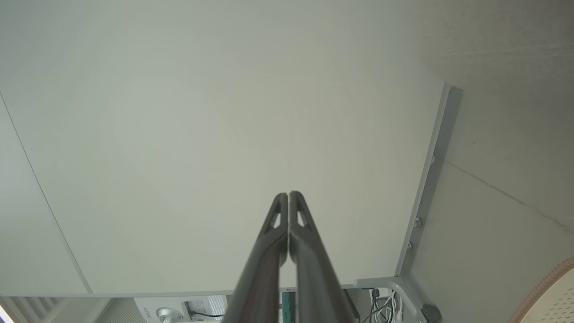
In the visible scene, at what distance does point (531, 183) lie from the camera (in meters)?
0.44

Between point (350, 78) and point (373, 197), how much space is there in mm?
369

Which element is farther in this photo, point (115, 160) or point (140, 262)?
point (140, 262)

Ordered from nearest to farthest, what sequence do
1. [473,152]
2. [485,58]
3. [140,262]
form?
[485,58], [473,152], [140,262]

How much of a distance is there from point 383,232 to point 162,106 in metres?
0.79

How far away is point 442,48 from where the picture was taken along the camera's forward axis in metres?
0.25

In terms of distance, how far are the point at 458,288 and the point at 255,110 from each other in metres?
0.79

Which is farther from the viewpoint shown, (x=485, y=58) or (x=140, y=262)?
(x=140, y=262)

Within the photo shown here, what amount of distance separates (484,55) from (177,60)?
582mm

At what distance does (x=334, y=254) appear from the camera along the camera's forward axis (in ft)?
2.61

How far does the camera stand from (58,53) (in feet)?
1.59

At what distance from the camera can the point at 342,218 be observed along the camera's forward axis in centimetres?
73.7

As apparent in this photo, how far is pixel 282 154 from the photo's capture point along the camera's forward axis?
637mm

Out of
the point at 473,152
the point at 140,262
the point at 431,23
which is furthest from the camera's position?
the point at 140,262

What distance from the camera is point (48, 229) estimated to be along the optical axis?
672 millimetres

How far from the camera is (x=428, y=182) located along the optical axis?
30.54 inches

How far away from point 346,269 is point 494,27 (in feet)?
2.65

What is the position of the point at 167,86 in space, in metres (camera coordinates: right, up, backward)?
(-0.299, 0.236, -0.543)

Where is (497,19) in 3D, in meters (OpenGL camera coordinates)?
(0.174, 0.134, -0.170)

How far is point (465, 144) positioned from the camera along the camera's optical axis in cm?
61.2

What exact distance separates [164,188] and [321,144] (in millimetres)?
484

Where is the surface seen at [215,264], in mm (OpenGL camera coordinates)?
(-257, -297, -777)

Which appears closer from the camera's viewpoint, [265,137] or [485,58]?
[485,58]
